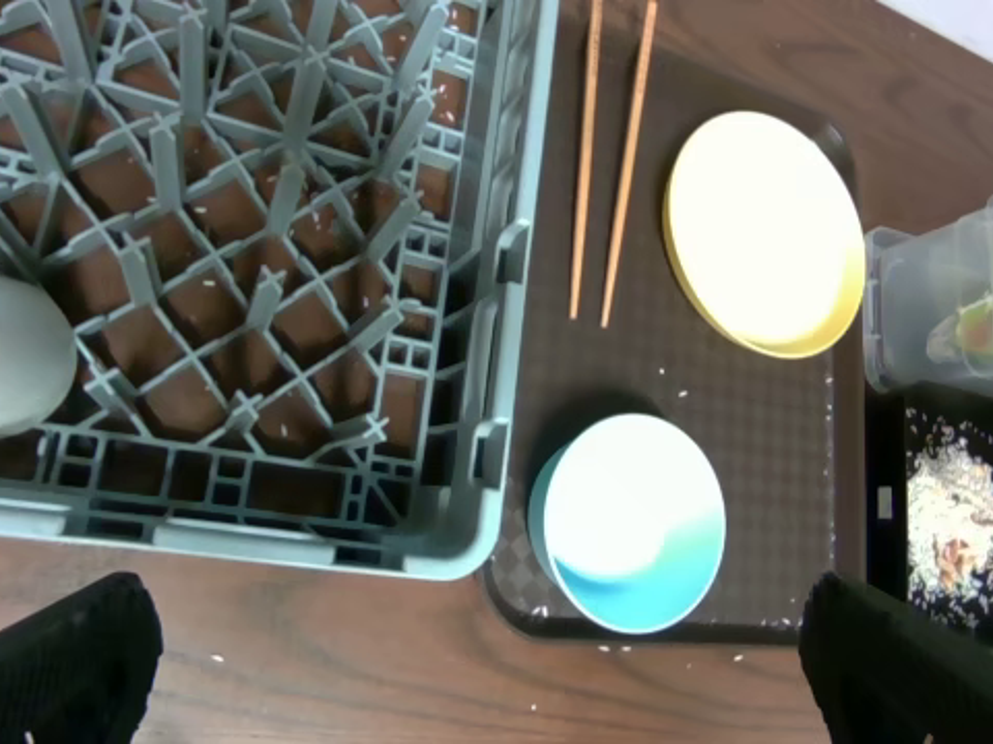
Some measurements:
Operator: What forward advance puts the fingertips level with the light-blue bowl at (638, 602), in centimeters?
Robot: 22.1
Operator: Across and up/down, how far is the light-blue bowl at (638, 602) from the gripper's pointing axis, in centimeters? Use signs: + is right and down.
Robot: 9.7, 21.9
